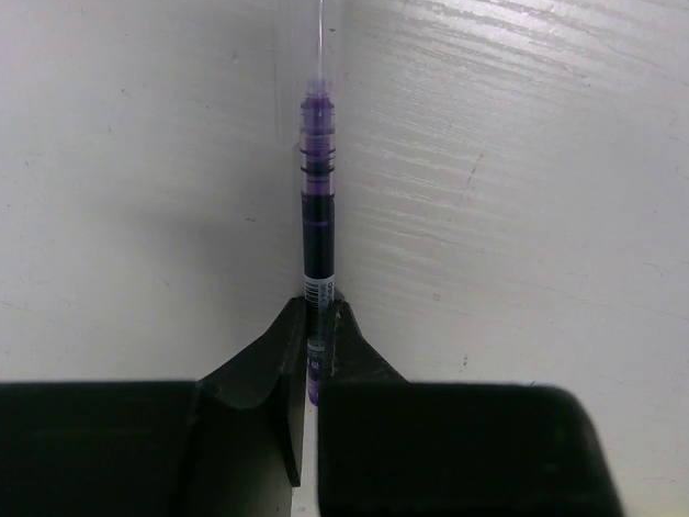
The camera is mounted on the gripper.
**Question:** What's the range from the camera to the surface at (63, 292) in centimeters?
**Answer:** about 15.0 cm

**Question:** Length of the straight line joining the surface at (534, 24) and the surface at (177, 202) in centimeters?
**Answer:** about 11.1 cm

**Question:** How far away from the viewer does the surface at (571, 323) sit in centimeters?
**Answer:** about 15.6 cm

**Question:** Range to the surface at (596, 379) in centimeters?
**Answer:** about 17.0 cm

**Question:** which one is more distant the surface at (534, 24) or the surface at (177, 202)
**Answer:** the surface at (177, 202)

